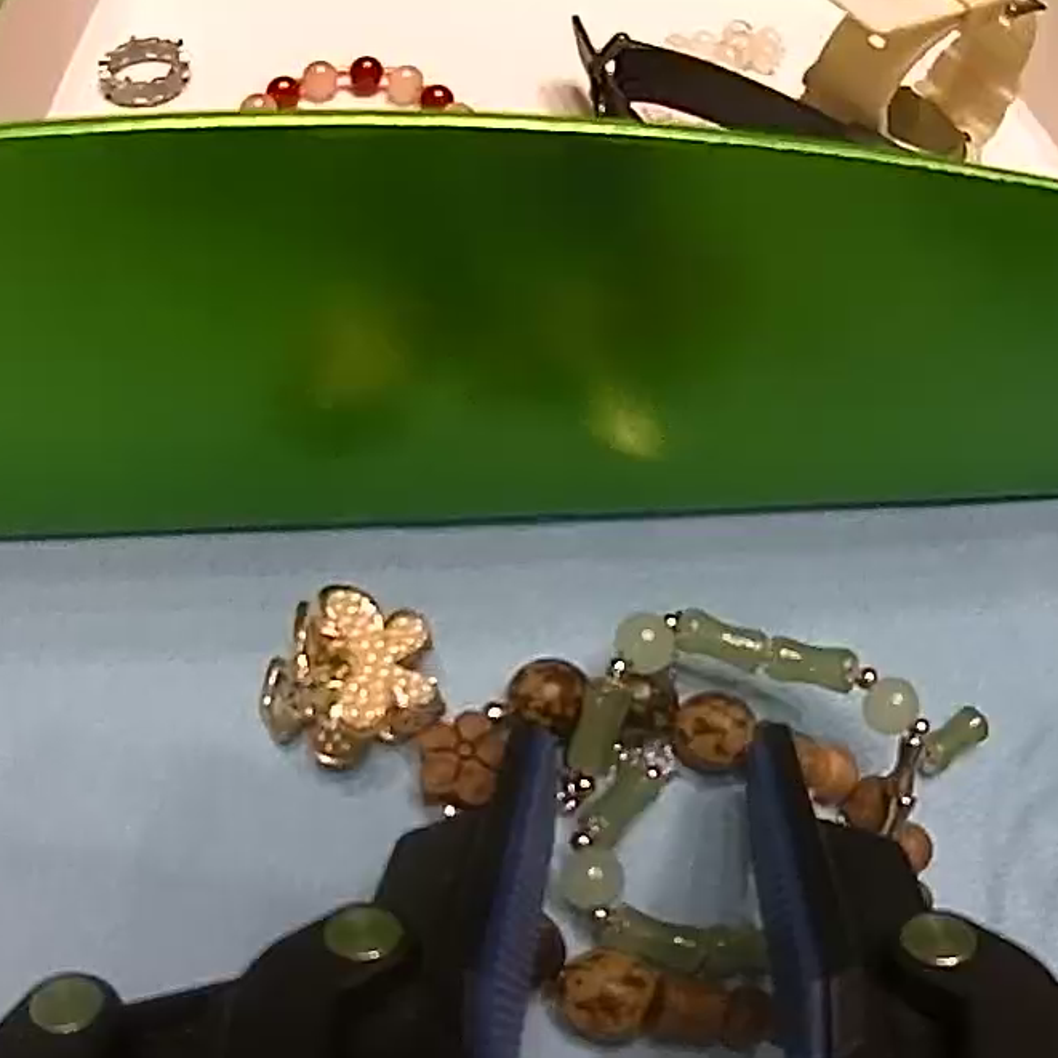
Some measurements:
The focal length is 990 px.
[request] For a two-finger grasp, how wide is the gold flower brooch seen at (348,681)?
[reply] ~21 mm.
[request] What's farther from the viewpoint: the gold flower brooch seen at (348,681) or the black strap seen at (690,87)?
[reply] The black strap.
[request] In this picture, how far from the camera is the green box seen at (482,320)?
[reply] ~110 mm.
